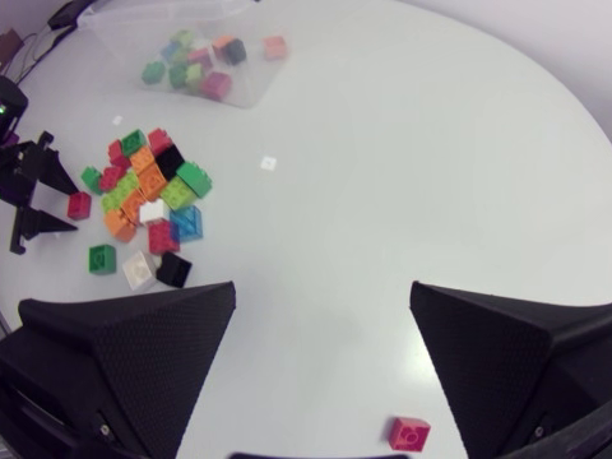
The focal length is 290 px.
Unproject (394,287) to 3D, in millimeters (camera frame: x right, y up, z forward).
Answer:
(89, -60, 281)

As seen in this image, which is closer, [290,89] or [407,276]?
[407,276]

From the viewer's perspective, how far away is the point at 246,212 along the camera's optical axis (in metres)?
0.313

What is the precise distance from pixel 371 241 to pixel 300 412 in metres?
0.193

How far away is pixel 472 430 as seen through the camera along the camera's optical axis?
0.183 feet

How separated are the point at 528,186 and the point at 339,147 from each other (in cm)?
26.4

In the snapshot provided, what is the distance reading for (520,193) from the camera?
30.2 centimetres

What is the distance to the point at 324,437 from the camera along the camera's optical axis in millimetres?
239

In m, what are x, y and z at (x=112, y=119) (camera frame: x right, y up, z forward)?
(-0.321, 0.174, 0.373)

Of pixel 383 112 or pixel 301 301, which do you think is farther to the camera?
pixel 383 112

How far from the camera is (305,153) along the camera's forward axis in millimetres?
331

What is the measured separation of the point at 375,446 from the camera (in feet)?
0.760

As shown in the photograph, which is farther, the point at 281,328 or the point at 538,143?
the point at 538,143

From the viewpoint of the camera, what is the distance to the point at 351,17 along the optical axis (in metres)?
0.414

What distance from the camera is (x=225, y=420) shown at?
24.8 centimetres

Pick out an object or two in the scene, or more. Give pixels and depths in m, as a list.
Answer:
- lone red brick (411, 431): 0.218 m

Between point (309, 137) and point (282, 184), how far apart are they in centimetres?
6.9

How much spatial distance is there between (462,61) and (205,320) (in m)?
0.514
